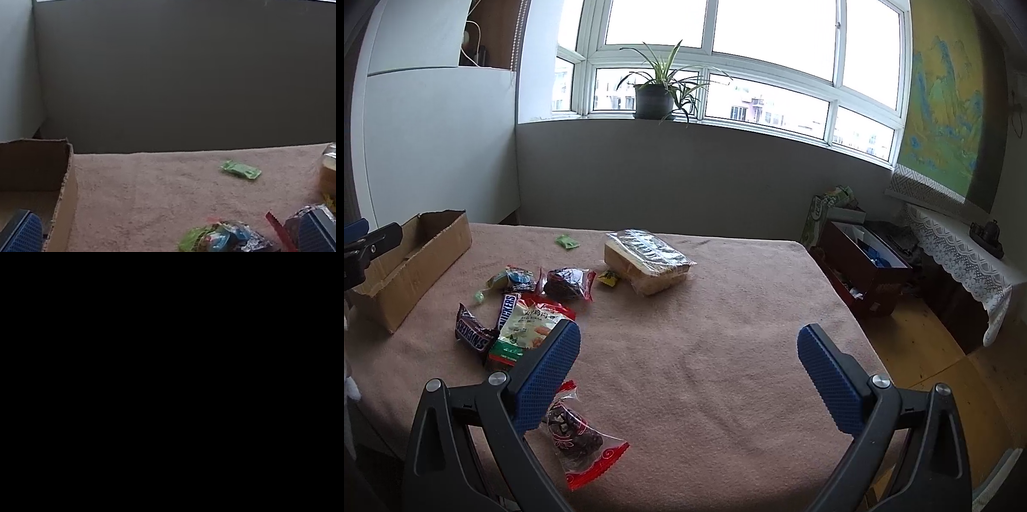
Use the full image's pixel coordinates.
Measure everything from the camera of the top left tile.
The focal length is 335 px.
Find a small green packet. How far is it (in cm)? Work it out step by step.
Location: (240, 169)
Endpoints: (221, 164), (259, 176)
Size in pixels = √((259 − 221)² + (176 − 164)²) = 40 px
Physical size ≈ 5.2 cm
Depth = focal length × physical size / size in pixels = 335 × 5.2 / 40 = 43.5 cm
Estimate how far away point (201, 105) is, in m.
0.906
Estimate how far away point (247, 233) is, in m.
0.300
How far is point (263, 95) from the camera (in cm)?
90.4
